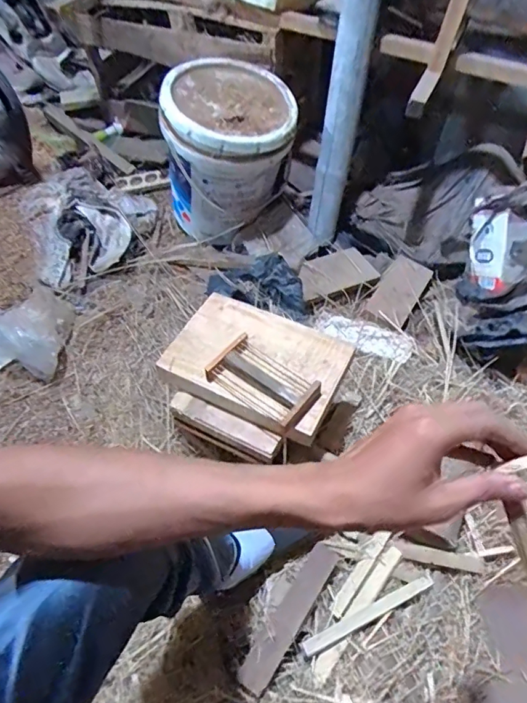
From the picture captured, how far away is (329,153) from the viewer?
3.581 feet

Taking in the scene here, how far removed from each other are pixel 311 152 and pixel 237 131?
51.6cm

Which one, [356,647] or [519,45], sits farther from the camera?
[519,45]

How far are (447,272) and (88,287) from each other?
0.866 m

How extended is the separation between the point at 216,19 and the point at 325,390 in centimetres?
89.4

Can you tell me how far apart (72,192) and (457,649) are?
3.987 ft

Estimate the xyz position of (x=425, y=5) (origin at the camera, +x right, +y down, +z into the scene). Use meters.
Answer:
(0.421, -0.899, 1.231)

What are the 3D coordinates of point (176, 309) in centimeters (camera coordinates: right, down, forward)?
(-19.9, -9.6, 108.5)

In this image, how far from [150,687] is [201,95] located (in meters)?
1.119

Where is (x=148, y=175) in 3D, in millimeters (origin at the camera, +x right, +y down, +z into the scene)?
(-321, -489, 1320)

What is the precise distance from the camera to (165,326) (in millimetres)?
1063

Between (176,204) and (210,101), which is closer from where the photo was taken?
(210,101)

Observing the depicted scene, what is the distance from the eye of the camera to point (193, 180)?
107.4 centimetres

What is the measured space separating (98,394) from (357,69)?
0.869m

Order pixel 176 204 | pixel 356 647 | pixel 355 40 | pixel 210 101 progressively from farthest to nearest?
pixel 176 204
pixel 210 101
pixel 355 40
pixel 356 647

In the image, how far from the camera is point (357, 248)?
1226 millimetres

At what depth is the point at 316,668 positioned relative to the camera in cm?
68.1

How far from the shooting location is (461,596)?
2.466 ft

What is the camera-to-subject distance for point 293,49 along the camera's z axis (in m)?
1.147

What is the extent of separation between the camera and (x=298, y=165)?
4.769 ft

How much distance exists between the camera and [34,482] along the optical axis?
0.965 ft

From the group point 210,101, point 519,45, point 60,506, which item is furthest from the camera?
point 519,45

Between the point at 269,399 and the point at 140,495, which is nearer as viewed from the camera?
the point at 140,495
